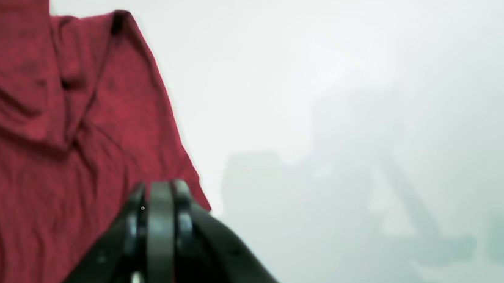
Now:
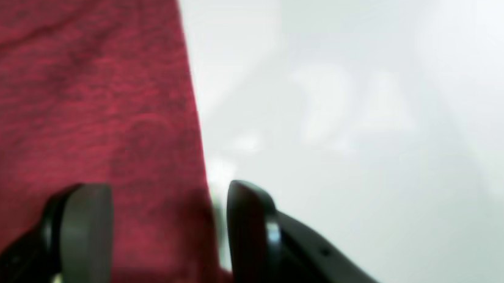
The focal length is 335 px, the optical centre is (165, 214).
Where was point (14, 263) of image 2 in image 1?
on the gripper
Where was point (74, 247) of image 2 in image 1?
moved
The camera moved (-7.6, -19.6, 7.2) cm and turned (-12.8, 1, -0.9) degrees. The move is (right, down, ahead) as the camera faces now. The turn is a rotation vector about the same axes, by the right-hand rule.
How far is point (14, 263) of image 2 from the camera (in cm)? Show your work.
Same point in image 1: it moves with the camera, so can't triangulate
Depth: about 7.7 cm
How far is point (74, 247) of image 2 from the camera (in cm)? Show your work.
Same point in image 1: it moved, so can't triangulate
Depth: about 8.2 cm
